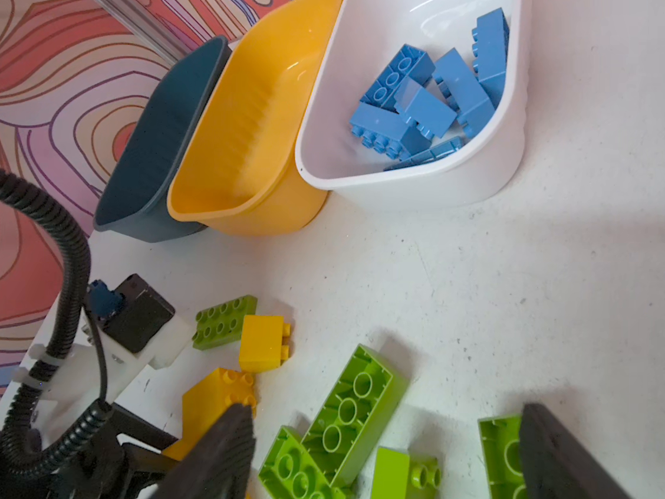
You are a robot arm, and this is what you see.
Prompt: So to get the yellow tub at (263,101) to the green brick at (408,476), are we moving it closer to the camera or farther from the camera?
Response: Closer.

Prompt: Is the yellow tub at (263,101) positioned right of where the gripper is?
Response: Nope.

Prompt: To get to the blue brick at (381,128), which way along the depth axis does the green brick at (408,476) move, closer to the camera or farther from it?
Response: Farther.

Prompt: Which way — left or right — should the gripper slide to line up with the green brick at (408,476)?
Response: Right.

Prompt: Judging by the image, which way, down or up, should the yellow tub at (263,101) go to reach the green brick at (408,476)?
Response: Down.

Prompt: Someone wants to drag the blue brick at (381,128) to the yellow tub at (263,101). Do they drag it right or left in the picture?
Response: Left.

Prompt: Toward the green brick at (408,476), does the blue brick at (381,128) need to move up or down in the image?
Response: Down.

